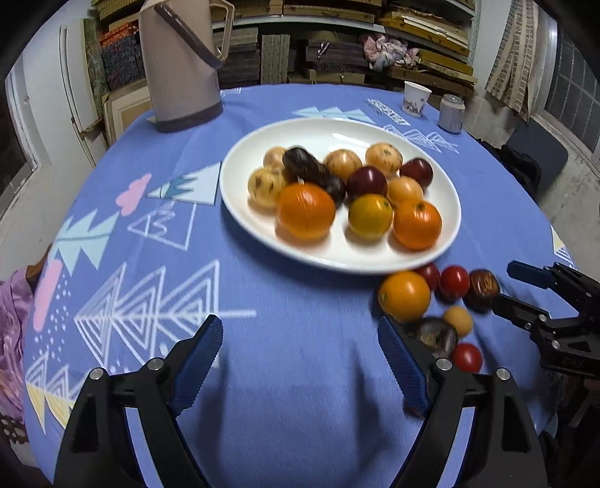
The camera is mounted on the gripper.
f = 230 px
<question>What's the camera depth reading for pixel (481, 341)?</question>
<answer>147 mm</answer>
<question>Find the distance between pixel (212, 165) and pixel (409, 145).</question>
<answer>271 mm</answer>
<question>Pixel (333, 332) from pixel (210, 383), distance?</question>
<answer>95 mm</answer>
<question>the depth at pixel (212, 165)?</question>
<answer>279 mm</answer>
